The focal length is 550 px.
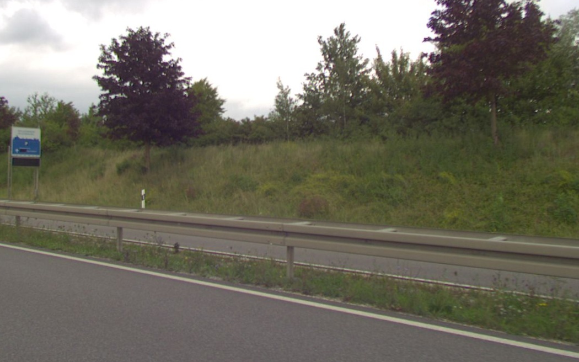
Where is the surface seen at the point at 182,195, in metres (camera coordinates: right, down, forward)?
(-5.80, 0.75, 29.19)

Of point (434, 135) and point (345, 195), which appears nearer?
point (345, 195)

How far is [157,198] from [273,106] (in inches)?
401

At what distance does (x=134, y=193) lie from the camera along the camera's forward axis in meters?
32.3

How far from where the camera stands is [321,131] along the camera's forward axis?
3402 cm

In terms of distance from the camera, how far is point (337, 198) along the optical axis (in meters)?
23.9

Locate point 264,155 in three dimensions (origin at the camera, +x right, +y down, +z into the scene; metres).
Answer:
(-1.44, -1.35, 30.57)

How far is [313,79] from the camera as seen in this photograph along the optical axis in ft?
117

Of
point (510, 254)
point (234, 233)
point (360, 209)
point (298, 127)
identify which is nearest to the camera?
point (510, 254)

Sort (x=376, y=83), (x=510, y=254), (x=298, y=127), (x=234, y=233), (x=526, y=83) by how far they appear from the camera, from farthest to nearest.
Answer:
1. (x=298, y=127)
2. (x=376, y=83)
3. (x=526, y=83)
4. (x=234, y=233)
5. (x=510, y=254)

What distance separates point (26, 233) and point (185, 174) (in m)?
19.2

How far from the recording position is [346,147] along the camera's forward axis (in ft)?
96.0

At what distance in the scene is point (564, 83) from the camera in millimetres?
27841

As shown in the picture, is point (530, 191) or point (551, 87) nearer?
point (530, 191)

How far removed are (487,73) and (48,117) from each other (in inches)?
2277

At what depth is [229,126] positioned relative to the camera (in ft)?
139

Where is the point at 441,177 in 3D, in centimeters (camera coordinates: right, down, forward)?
(580, -16, 2197)

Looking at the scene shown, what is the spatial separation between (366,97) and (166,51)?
13.2 metres

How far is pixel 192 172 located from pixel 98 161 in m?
16.3

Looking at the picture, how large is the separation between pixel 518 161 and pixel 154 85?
20892 millimetres

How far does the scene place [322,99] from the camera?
1374 inches

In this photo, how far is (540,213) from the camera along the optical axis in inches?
738

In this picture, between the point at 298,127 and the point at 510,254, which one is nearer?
the point at 510,254
